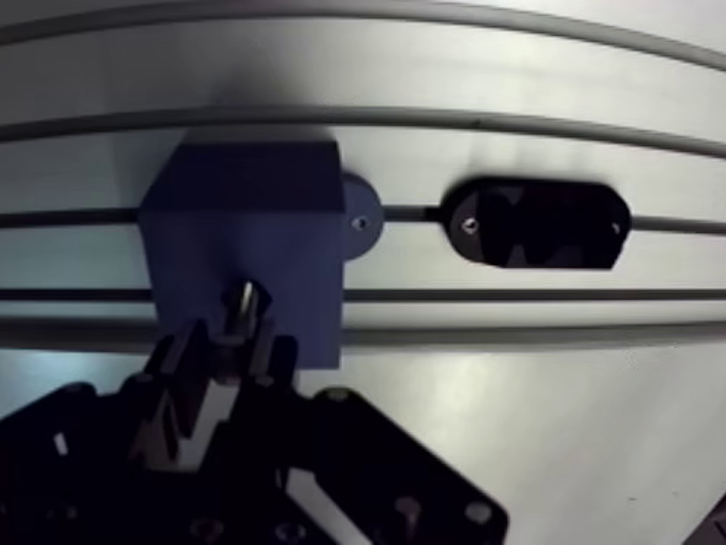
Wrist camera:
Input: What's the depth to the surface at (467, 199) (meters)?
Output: 0.262 m from the camera.
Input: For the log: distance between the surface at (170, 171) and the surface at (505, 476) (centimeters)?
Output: Roughly 32.1 cm in a straight line.
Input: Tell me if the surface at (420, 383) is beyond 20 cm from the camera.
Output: yes
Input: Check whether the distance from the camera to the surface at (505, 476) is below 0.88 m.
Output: yes
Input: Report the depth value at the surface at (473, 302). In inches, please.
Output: Roughly 12.2 in.
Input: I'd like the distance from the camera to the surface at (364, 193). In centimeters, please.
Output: Estimated at 25.8 cm.
